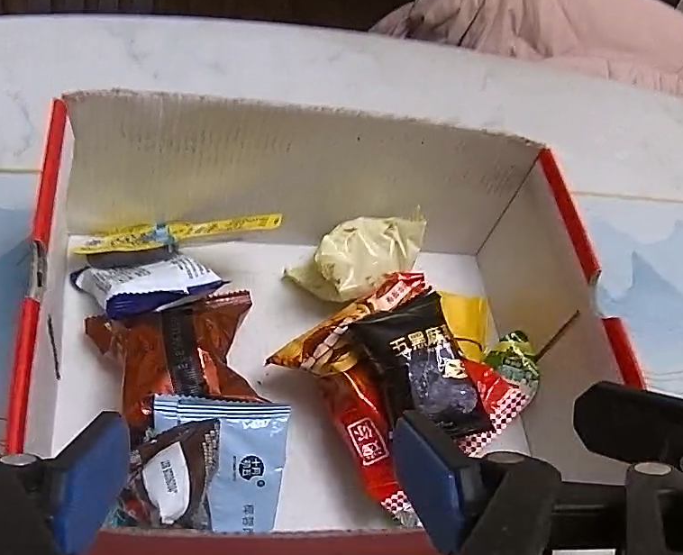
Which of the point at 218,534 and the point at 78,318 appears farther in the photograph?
the point at 78,318

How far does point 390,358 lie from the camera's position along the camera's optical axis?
12.53 inches

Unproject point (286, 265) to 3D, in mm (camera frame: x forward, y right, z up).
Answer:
(422, -35, 8)

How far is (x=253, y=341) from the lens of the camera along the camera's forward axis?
1.258ft

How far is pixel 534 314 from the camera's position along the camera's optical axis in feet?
1.304

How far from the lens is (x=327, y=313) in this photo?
0.410 meters

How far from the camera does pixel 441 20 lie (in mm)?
847

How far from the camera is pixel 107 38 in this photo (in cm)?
51.1

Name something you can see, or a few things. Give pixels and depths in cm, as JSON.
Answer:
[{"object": "box", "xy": [569, 223], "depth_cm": 36.7}]

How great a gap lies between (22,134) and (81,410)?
0.703 feet

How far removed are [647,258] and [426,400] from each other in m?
0.327

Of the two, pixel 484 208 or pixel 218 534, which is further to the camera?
pixel 484 208

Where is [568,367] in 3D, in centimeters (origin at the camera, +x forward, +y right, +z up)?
(36.1, 12.7, -5.0)

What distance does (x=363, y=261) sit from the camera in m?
0.382

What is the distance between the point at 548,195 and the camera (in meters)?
0.386

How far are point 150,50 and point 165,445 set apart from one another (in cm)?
36.0

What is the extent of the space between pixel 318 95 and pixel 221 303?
0.253 metres

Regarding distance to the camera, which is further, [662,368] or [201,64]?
[201,64]
